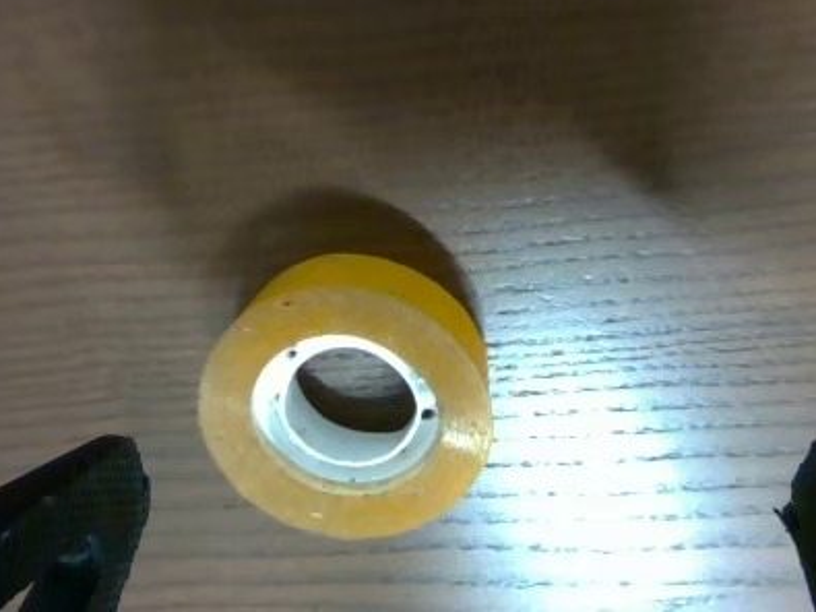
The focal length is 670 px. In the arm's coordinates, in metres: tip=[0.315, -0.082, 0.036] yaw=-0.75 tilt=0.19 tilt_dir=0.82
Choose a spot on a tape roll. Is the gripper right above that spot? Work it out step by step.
Tape roll: pixel (352, 484)
Going straight down, the gripper lands at: (453, 383)
Offset right in the image ≈ -0.021 m
Offset up in the image ≈ -0.023 m
Image right, in the arm's axes = (cos(yaw), sin(yaw)) = (cos(-0.75), sin(-0.75)) = (0.732, -0.682)
Image up, in the arm's axes = (-sin(yaw), cos(yaw)) = (0.682, 0.732)
Move = offset right * image right + offset up * image up = -0.021 * (0.732, -0.682) + (-0.023) * (0.682, 0.732) = (-0.031, -0.003) m
Target = tip + move = (0.315, -0.082) + (-0.031, -0.003) = (0.284, -0.085) m
Length of the move = sqrt((-0.031)^2 + (-0.003)^2) = 0.031 m
Lined up (within 0.02 m)? 0.031 >= 0.02, so no
